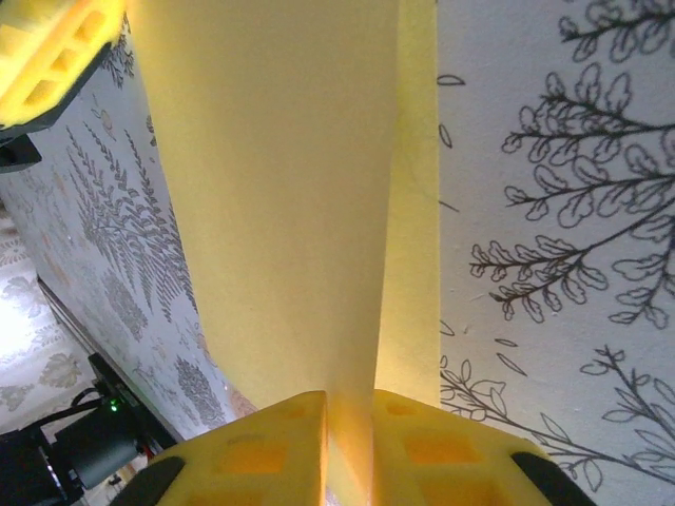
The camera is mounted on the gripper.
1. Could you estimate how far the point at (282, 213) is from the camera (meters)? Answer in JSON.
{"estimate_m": 0.099}
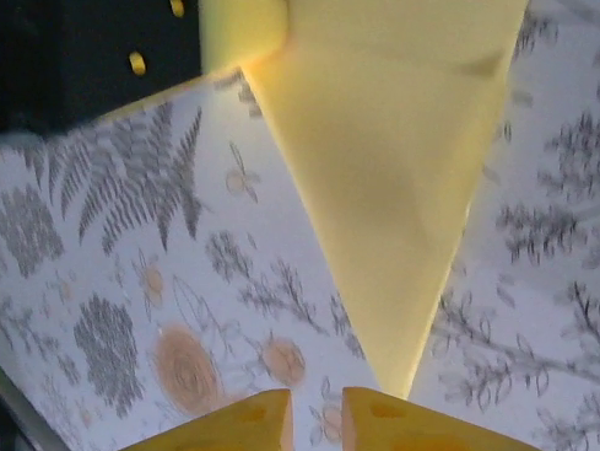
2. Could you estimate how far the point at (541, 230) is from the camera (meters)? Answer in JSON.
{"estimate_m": 0.114}
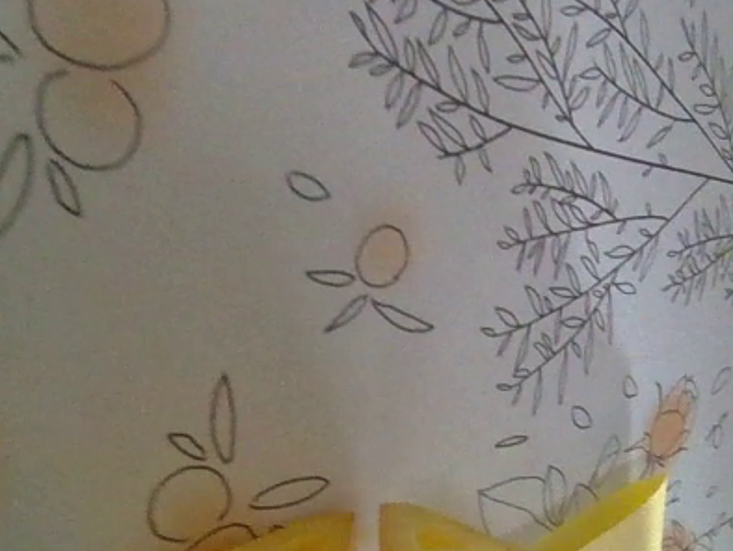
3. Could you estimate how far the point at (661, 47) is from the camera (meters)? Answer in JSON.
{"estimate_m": 0.126}
